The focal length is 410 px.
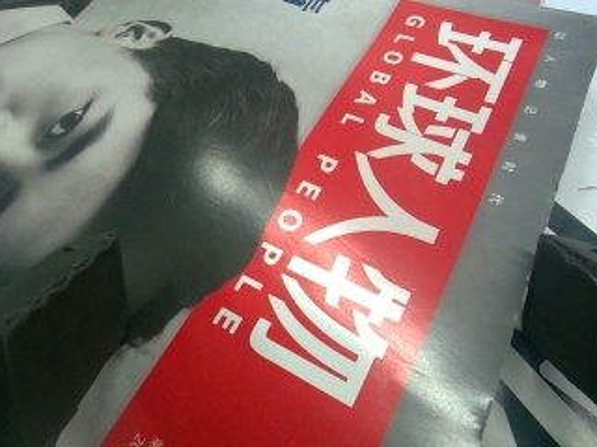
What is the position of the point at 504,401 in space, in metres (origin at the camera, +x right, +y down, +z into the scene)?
(0.044, 0.038, 0.088)

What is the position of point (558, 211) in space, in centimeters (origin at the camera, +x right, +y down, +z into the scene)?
(6.2, -0.3, 9.8)

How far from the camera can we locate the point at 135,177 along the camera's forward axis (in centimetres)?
10.1

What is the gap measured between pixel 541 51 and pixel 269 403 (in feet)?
0.401

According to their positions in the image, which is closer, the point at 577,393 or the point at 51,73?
the point at 577,393

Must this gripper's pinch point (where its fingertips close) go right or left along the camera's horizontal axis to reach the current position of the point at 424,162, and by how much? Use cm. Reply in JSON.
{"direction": "right", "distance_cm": 2.5}

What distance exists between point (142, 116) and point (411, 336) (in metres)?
0.092

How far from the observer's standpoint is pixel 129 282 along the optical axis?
0.288 ft

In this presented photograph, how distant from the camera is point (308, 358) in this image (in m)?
0.078

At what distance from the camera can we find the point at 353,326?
0.265 feet

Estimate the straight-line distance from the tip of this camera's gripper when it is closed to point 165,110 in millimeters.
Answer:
59

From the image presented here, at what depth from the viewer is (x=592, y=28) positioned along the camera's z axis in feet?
0.406

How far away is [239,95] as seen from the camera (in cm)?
11.7

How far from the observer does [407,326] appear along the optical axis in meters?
0.080

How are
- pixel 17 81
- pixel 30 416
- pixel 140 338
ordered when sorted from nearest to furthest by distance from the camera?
pixel 30 416 → pixel 140 338 → pixel 17 81

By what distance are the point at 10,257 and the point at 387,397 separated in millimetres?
89

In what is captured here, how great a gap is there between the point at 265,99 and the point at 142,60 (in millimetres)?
49

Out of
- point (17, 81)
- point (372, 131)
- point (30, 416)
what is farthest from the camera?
point (17, 81)

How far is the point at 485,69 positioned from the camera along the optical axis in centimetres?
11.6

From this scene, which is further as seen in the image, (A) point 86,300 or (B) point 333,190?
(B) point 333,190

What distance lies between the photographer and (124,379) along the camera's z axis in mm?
78

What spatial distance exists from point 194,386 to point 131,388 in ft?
0.041

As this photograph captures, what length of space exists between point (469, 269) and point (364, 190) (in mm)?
28

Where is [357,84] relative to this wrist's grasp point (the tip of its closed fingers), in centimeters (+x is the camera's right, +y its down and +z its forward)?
(1.1, -4.6, 0.3)

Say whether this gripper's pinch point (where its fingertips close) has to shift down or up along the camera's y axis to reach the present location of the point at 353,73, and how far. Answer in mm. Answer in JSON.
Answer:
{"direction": "up", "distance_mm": 50}

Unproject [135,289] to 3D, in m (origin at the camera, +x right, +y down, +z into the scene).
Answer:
(-0.035, 0.014, 0.087)

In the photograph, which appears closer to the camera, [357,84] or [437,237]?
[437,237]
